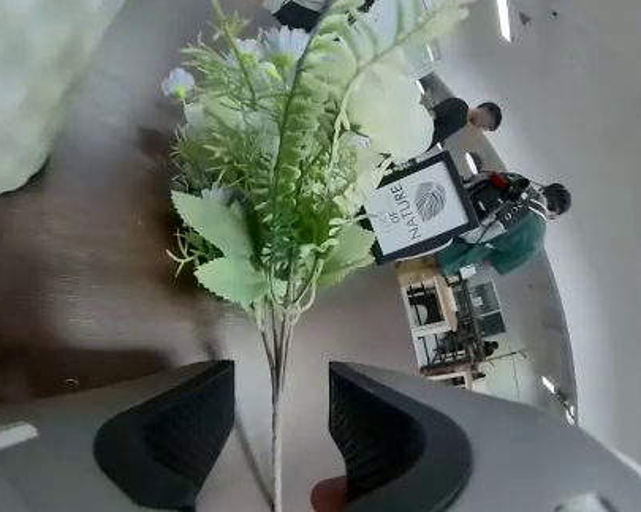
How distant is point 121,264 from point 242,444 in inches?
4.91

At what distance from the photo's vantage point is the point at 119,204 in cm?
9.7

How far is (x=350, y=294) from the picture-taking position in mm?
315

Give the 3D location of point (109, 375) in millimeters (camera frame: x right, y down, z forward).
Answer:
(-87, 53, 73)

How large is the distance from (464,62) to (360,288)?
4997mm

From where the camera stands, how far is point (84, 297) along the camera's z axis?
74 mm

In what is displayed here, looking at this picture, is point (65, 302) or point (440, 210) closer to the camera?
point (65, 302)

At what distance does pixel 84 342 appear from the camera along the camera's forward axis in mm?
68

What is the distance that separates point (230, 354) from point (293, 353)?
0.210 feet

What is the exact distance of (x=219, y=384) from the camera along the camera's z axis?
7.9cm

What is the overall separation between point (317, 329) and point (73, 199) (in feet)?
0.69

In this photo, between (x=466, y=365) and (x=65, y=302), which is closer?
(x=65, y=302)

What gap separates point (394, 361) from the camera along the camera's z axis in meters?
0.39

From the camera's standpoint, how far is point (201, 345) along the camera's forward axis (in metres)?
0.12

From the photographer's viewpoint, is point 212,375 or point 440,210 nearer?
point 212,375

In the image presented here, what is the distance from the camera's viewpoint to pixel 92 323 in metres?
0.07

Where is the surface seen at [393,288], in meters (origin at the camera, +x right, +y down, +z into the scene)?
(0.158, 0.070, 0.517)

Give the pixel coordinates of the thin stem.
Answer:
(276, 417)
